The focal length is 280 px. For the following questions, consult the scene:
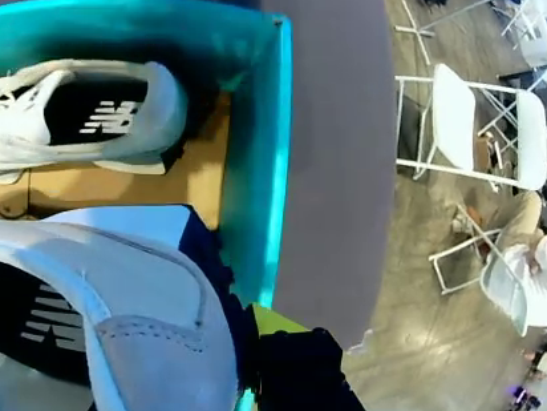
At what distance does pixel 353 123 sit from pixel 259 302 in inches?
10.38

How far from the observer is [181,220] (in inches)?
4.65

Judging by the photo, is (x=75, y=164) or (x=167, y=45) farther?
(x=75, y=164)

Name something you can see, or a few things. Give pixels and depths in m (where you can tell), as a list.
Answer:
- box [274, 136]: 0.159 m
- shoe [69, 322]

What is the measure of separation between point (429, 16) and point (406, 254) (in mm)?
1654

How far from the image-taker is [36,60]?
16.4 centimetres

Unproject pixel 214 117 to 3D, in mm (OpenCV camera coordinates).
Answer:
(-59, -90, 273)

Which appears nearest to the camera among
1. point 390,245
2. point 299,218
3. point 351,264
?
point 299,218

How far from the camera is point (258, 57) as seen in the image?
0.630 ft

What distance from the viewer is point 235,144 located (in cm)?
24.5

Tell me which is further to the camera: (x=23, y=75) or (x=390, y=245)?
(x=390, y=245)

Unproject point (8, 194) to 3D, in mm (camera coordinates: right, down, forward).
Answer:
(-277, -9, 198)

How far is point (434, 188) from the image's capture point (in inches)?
59.79

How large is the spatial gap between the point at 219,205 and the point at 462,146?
1.11 meters

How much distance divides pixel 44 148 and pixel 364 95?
1.179 feet

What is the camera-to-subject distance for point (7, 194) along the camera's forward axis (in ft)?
0.65

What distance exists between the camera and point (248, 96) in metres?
0.22

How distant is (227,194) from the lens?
259mm
